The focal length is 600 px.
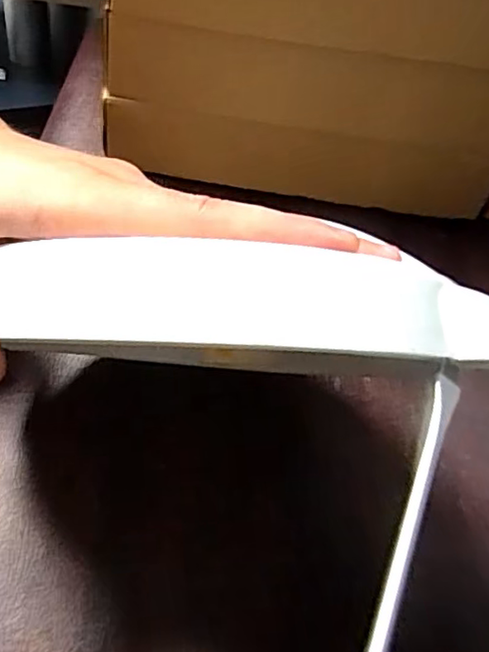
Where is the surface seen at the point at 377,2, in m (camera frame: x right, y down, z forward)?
(0.071, -0.172, 0.293)

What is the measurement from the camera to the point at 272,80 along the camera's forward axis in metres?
0.344

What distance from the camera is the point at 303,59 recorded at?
0.330 m

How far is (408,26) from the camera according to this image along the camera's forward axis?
12.07 inches

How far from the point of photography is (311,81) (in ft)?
1.128

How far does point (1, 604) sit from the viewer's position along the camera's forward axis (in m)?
0.283

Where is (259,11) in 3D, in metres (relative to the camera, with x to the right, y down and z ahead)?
(0.009, -0.175, 0.302)

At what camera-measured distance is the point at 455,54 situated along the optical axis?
32.4cm

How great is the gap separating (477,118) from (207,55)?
171mm

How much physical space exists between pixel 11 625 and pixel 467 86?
1.174ft

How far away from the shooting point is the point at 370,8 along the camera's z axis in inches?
11.68

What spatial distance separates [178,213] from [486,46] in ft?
0.843

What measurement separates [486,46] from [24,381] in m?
0.314

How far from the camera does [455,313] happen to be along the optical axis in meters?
0.183

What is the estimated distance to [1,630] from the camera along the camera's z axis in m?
0.279

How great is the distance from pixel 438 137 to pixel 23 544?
0.327 meters

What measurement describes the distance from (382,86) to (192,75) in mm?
115

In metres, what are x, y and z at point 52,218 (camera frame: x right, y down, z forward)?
(-0.052, -0.030, 0.153)
